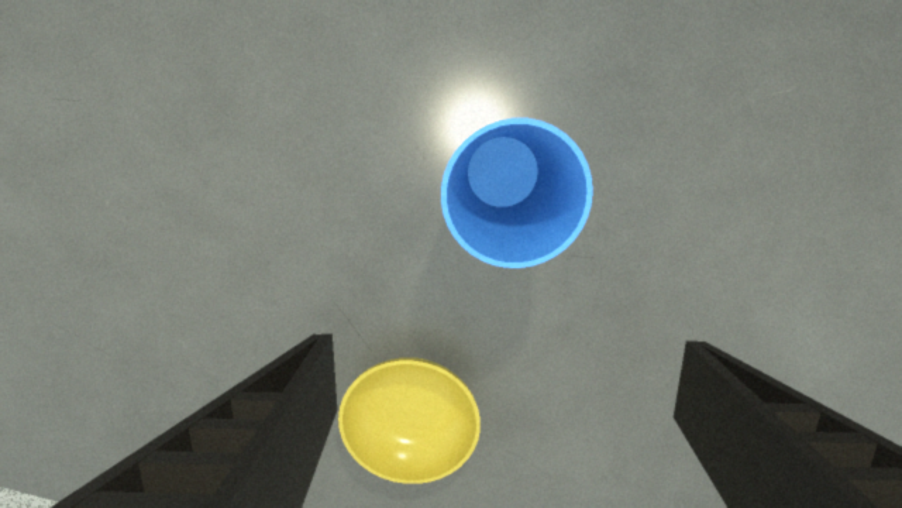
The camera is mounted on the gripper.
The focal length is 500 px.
Given the wrist camera frame, should the end effector be moved up or down to point directly at the spot at pixel (630, 82)?
=> up
Compute the lateral displacement of the bowl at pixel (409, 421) from the center of the fingertips. No need to be exact.
=> left by 52 millimeters
Where do I need to move, side to side and up and down, to be pointing at the spot at pixel (408, 407)? No need to be exact.
=> left by 53 millimeters, down by 192 millimeters
On which side, left or right, of the fingers is the spot at pixel (630, 82)?
=> right
